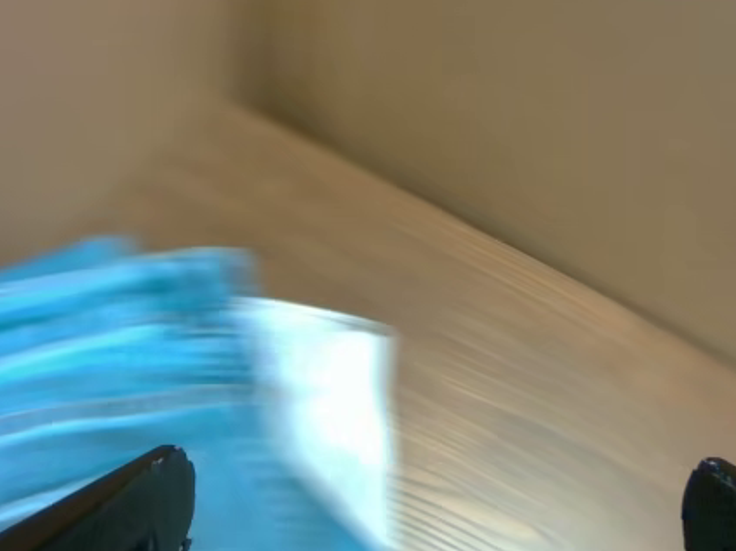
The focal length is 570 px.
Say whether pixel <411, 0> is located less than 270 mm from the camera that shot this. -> No
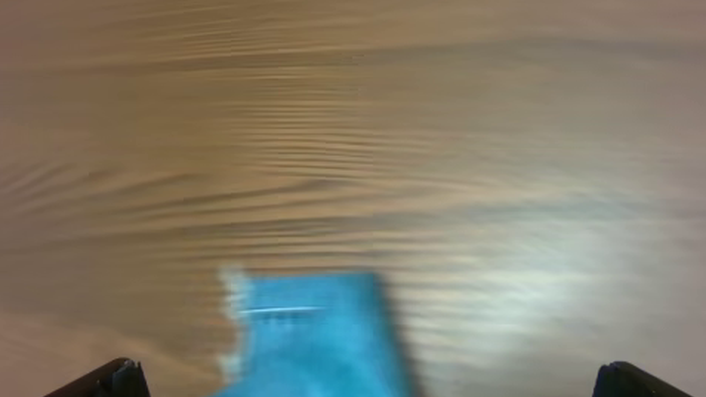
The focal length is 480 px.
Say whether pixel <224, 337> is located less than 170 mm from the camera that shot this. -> No
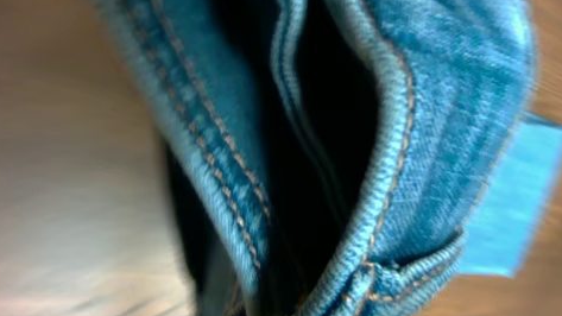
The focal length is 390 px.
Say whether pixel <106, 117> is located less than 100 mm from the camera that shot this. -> No
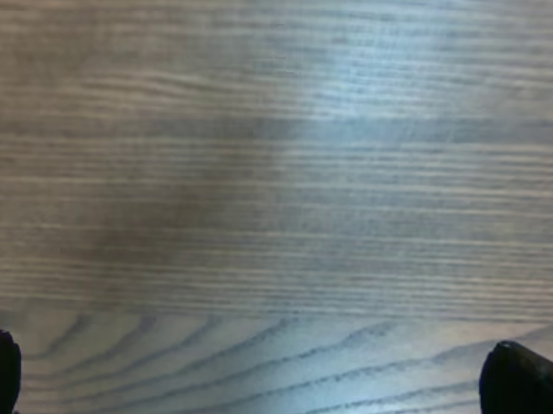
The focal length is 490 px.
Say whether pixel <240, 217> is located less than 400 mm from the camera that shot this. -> Yes
